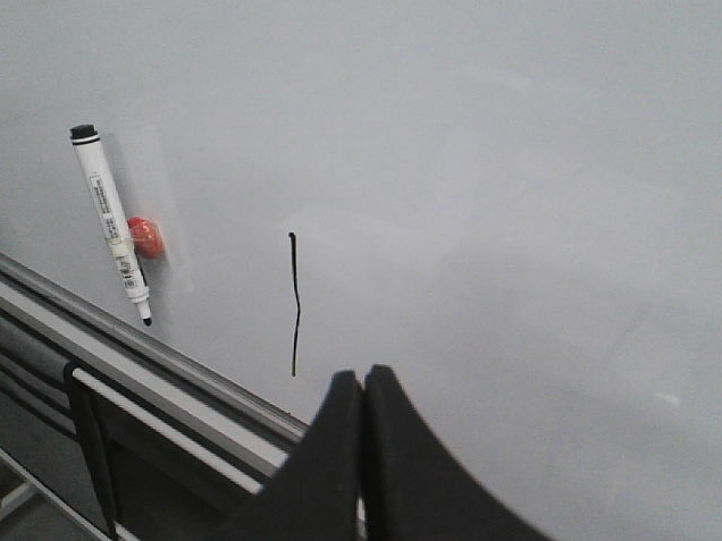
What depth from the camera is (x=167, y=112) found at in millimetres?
315

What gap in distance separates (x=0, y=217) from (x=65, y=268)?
8.6 cm

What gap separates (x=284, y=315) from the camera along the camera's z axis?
1.100 ft

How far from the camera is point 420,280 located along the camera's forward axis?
269 mm

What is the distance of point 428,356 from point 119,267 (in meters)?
0.21

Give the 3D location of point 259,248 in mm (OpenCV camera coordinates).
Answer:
(-59, -13, 322)

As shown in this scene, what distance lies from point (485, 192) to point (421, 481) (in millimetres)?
175

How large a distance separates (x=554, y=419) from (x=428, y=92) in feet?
0.53

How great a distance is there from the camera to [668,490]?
0.25 meters

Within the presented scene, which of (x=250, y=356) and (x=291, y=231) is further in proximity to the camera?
(x=250, y=356)

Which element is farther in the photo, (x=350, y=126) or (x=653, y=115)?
(x=350, y=126)

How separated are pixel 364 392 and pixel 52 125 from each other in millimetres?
375

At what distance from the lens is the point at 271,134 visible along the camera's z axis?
28.0cm

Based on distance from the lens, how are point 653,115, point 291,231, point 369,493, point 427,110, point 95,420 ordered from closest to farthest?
point 369,493, point 653,115, point 427,110, point 291,231, point 95,420

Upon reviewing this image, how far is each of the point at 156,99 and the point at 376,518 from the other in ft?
0.96

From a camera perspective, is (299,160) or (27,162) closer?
(299,160)

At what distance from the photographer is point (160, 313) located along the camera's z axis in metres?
0.41

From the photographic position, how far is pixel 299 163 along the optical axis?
278 mm

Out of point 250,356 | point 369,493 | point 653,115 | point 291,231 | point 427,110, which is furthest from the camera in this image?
point 250,356

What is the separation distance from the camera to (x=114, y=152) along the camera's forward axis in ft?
1.17

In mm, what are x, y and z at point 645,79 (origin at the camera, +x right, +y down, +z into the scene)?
(95, -63, 184)

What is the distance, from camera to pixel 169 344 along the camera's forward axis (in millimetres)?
421

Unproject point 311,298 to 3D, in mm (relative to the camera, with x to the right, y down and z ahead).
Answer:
(-28, 16, 316)
